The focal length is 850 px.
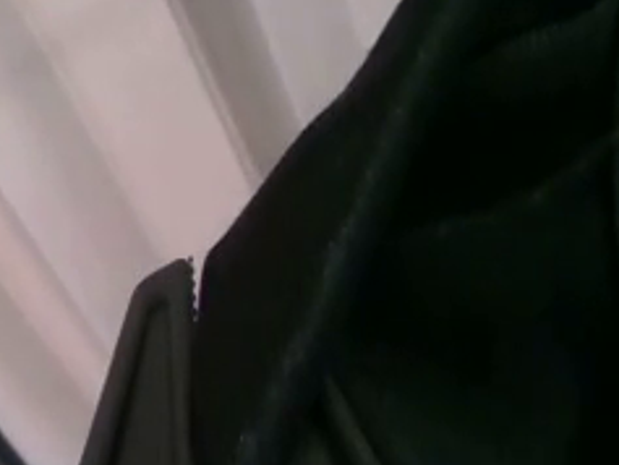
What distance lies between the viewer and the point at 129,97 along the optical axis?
1.01m

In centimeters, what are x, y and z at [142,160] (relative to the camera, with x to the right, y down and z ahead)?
(-21.1, -9.0, 105.4)

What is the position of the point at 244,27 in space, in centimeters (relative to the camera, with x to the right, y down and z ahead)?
(-8.5, -24.8, 106.2)

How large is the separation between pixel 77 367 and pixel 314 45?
0.54 m

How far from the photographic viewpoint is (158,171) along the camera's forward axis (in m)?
1.07

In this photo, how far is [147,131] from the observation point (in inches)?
40.99

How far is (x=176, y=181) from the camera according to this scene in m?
1.10

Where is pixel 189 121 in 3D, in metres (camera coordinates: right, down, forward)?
(-0.154, -0.138, 1.072)

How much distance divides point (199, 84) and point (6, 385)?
473 millimetres

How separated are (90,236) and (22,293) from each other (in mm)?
118

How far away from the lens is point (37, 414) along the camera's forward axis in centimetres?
113.6

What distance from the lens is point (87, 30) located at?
3.077ft

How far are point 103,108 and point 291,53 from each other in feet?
0.85

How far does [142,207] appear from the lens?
108.2cm

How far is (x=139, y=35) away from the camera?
97.9 cm

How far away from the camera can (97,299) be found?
1.10m
